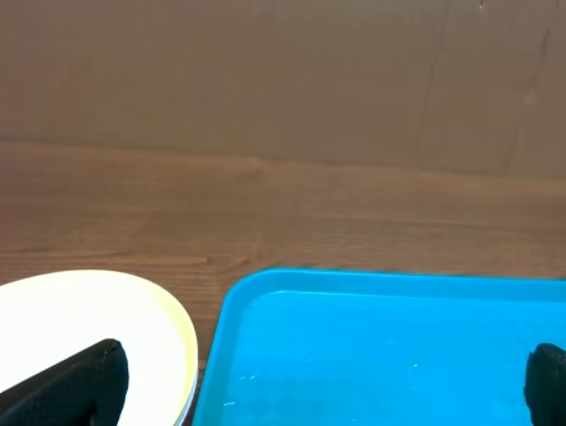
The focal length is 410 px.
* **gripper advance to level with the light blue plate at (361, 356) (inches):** 6.2
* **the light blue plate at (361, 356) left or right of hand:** right
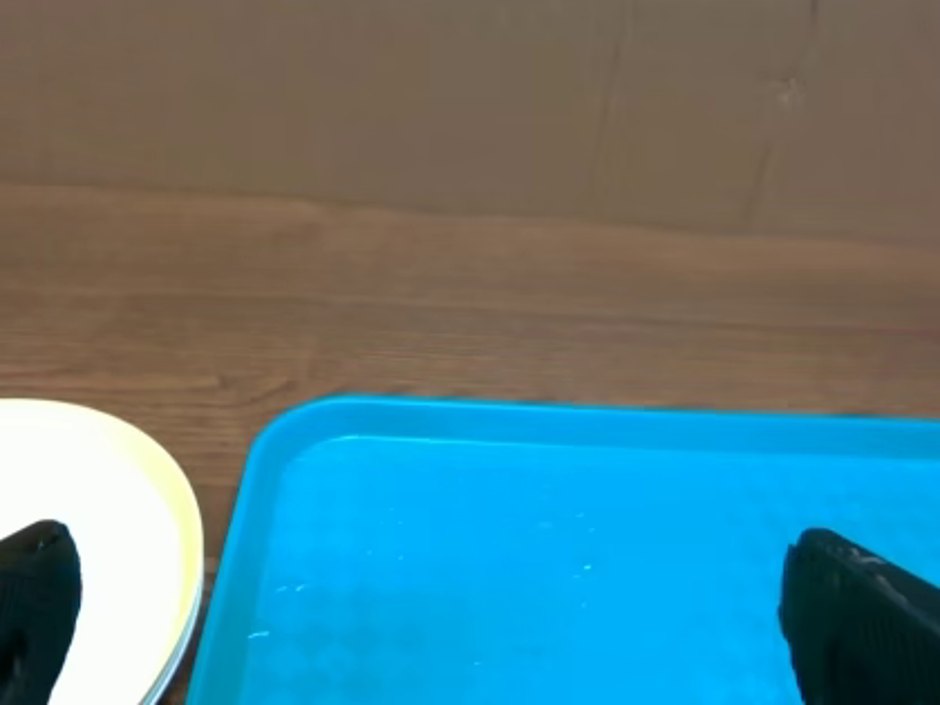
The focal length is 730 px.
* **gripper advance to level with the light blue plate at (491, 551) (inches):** 6.2
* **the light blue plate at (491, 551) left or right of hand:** right
